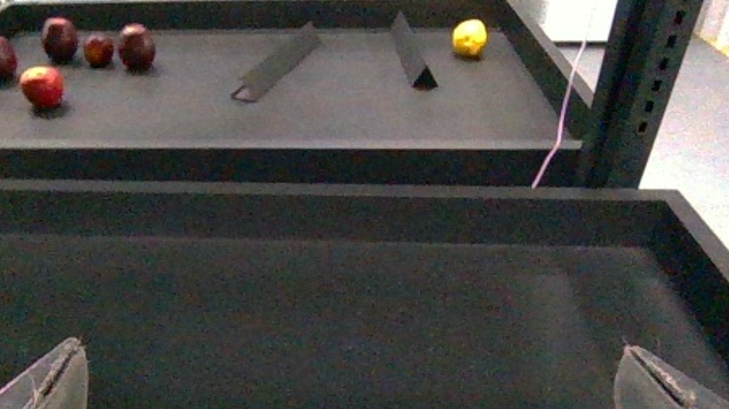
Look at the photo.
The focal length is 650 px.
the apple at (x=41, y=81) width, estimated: 7.2 cm
